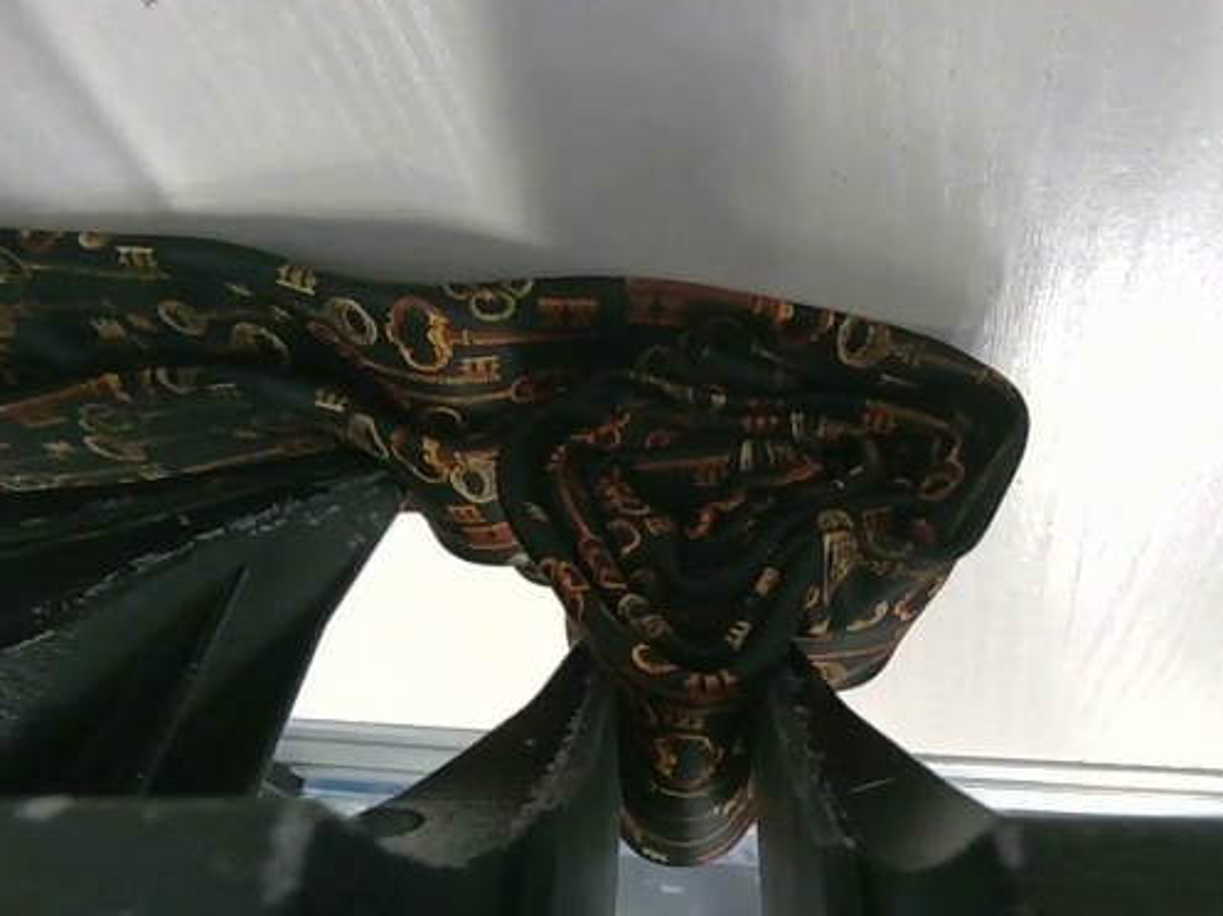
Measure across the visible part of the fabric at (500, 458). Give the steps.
True size ≈ 15.2 cm
Edge pixels: (28, 232), (893, 647)
Size in the image = √((893 - 28)² + (647 - 232)²) = 959 px
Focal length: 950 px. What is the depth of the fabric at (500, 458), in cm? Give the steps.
Distance = focal length · true size / size in the image = 950 · 15.2 / 959 = 15.1 cm
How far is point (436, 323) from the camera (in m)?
0.139
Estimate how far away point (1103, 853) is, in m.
0.032
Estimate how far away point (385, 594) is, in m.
0.234
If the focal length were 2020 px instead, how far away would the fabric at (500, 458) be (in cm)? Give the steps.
Distance = focal length · true size / size in the image = 2020 · 15.2 / 959 = 32.0 cm
